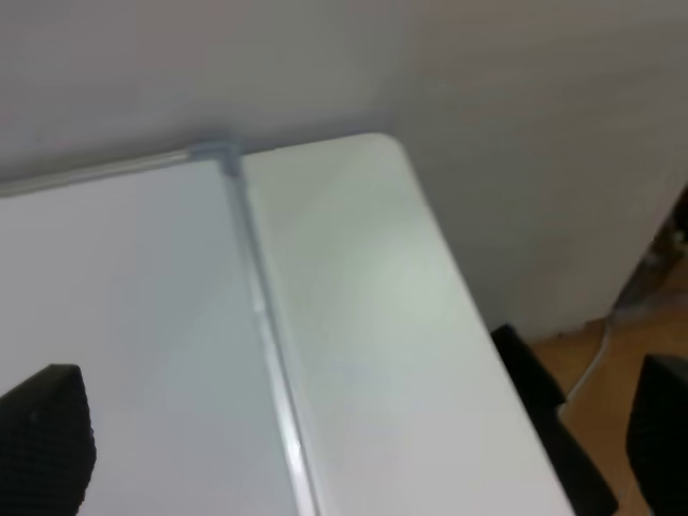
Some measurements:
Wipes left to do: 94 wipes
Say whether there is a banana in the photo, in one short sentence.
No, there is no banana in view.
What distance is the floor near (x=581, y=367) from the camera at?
roughly 1262 mm
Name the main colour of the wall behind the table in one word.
Grey.
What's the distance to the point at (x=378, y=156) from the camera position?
roughly 625 mm
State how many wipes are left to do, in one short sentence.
There are 94 wipes left to do.
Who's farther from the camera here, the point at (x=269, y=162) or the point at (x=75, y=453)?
the point at (x=269, y=162)
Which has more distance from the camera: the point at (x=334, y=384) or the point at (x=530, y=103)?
the point at (x=530, y=103)
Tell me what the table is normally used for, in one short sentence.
It is normally used for putting things on.
